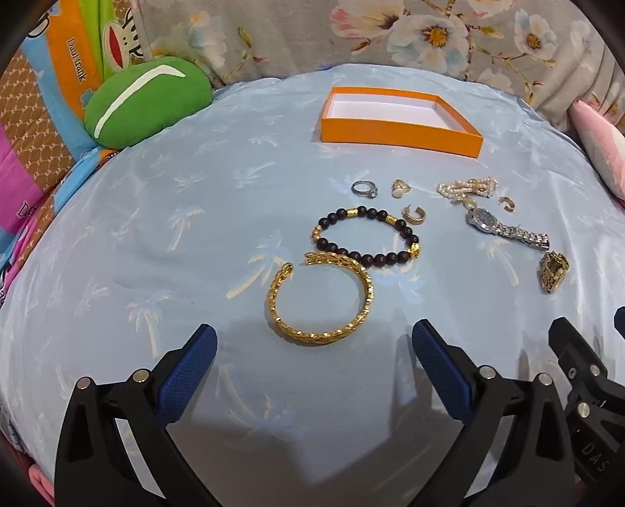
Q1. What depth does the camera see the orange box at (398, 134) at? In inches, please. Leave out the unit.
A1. 9.5

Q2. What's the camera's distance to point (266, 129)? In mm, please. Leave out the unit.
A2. 316

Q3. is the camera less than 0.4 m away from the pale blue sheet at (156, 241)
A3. Yep.

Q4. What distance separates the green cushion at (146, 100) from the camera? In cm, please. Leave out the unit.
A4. 37.8

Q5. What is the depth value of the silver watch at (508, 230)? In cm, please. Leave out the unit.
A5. 15.3

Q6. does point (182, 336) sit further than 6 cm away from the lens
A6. Yep.

